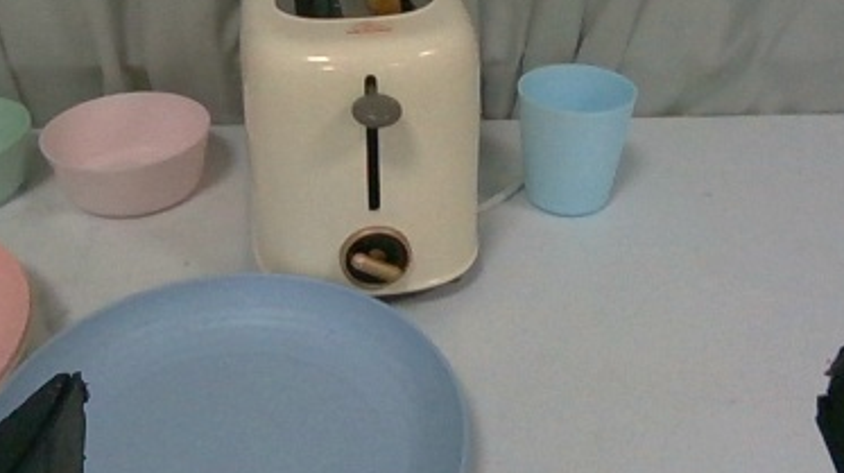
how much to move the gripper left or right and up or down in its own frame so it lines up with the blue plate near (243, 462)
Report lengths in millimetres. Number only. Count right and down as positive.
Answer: [-56, 258]
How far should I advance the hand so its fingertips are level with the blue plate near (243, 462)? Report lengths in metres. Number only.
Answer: 0.222
